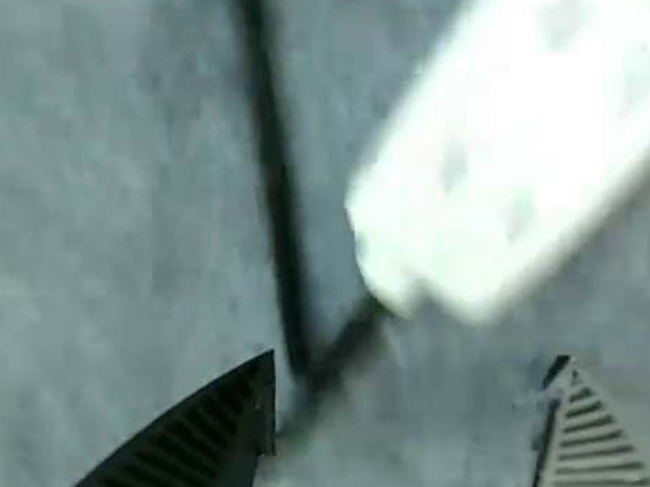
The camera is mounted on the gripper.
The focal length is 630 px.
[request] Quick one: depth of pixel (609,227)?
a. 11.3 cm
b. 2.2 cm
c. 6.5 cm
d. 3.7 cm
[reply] a. 11.3 cm
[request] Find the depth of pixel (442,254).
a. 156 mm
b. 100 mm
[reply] b. 100 mm
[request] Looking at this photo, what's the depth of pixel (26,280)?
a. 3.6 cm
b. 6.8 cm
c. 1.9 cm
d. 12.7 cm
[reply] d. 12.7 cm
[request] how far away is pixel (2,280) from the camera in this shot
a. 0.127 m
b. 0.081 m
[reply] a. 0.127 m
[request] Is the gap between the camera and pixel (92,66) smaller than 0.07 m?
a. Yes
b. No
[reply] b. No
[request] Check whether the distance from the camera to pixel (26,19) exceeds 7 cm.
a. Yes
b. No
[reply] a. Yes
